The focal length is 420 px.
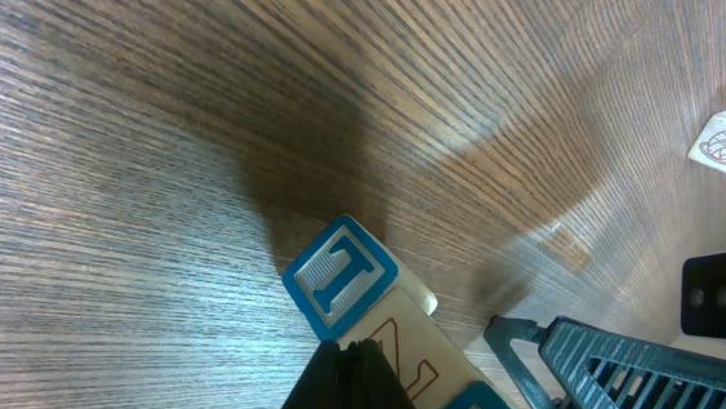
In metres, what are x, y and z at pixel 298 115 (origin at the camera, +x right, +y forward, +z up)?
(-0.016, 0.104, 0.022)

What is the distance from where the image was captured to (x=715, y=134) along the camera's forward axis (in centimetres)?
26.1

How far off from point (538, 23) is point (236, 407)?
17.0 centimetres

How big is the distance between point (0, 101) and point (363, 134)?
3.10 inches

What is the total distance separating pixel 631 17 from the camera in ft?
0.52

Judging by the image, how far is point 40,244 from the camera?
86mm

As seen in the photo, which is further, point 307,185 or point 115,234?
point 307,185

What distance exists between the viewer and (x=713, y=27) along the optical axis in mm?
198

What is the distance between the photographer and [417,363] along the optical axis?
0.10 m

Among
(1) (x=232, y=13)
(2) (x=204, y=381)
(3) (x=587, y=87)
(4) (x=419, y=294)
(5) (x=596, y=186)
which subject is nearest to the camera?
(1) (x=232, y=13)

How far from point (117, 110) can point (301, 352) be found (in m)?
0.11

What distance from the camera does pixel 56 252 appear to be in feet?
0.29

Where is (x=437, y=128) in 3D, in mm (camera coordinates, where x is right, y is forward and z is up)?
(23, 134, 24)

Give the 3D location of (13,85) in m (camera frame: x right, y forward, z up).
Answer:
(-0.060, 0.070, 0.020)

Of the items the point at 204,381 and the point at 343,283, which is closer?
the point at 343,283

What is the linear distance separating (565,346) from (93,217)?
153 millimetres

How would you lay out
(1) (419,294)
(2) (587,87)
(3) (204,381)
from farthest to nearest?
1. (2) (587,87)
2. (3) (204,381)
3. (1) (419,294)

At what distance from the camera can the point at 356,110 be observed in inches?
4.43

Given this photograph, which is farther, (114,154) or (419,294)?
(419,294)

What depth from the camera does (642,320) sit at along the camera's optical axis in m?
0.52

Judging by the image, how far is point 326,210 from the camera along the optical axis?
0.414ft

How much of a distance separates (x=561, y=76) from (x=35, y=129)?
0.519ft

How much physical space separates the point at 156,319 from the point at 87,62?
0.228ft
